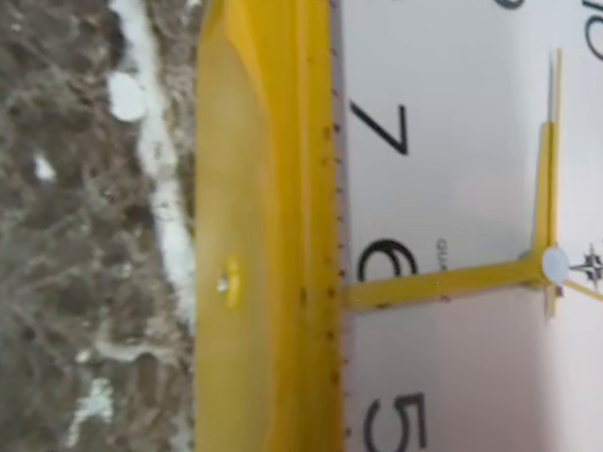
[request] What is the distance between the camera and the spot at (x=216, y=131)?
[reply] Approx. 0.107 m.
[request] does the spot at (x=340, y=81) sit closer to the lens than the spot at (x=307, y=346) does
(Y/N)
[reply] N.
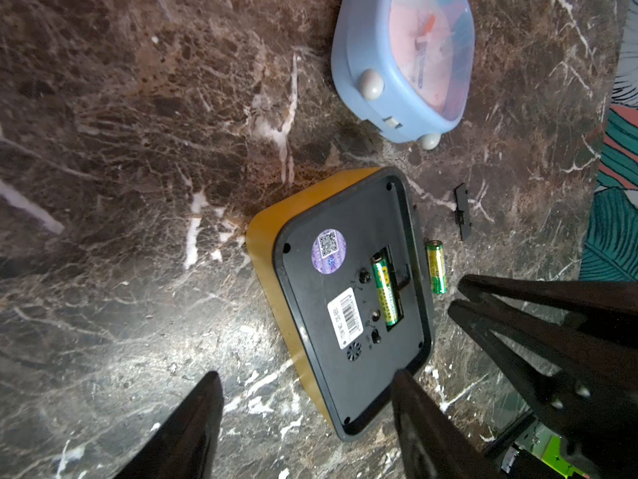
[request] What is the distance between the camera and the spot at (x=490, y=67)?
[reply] Approx. 0.271 m.
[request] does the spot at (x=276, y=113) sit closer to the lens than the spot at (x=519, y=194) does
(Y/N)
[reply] Y.
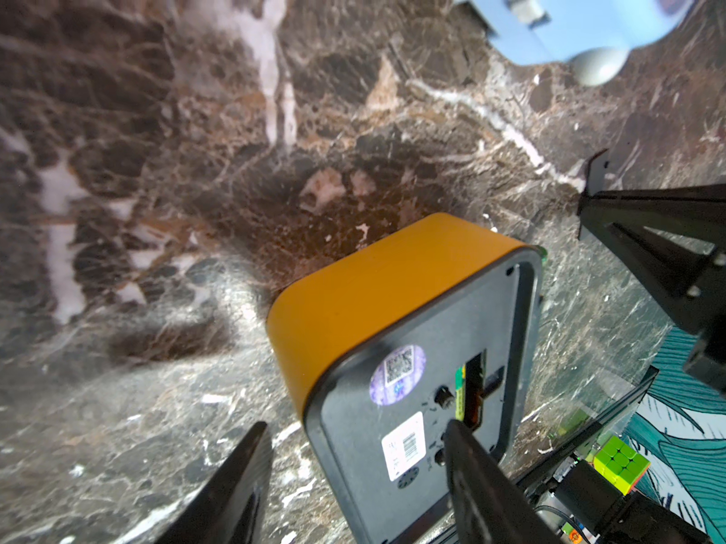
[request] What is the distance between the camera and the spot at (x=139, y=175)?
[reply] Approx. 0.075 m.
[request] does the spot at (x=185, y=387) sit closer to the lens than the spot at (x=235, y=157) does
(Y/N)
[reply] N.
